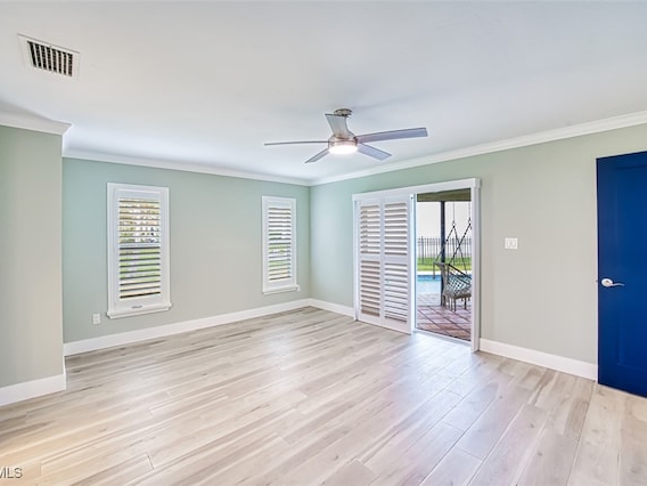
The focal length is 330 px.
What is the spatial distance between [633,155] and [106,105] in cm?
456

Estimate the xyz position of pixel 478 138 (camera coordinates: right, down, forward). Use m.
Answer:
(1.72, -1.16, 3.72)

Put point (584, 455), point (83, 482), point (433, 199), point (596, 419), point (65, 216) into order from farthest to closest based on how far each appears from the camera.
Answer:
point (433, 199), point (65, 216), point (596, 419), point (584, 455), point (83, 482)

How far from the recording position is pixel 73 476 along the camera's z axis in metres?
1.90

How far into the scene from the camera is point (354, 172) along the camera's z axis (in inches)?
217

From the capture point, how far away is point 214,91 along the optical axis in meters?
2.36

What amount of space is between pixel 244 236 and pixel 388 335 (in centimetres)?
278

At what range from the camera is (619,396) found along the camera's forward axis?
3013 millimetres

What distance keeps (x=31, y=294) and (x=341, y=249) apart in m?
4.28

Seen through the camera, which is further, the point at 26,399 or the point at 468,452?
the point at 26,399

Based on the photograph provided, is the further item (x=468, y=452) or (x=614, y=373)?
(x=614, y=373)

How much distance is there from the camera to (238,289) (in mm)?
5371

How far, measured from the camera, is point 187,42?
1.75 meters

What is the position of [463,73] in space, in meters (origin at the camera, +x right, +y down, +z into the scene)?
(0.92, -1.12, 2.20)

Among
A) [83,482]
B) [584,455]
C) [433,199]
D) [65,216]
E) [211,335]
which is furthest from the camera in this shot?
[433,199]

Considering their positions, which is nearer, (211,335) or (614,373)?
(614,373)

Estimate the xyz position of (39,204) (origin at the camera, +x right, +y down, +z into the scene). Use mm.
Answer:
(-2578, -347, 2816)

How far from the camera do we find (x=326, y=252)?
6.15 meters

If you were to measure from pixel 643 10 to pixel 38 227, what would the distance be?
14.4 ft

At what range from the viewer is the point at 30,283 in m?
2.78

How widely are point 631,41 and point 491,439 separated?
8.53ft

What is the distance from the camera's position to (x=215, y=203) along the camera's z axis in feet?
16.7

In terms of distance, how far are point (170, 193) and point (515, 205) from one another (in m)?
4.49
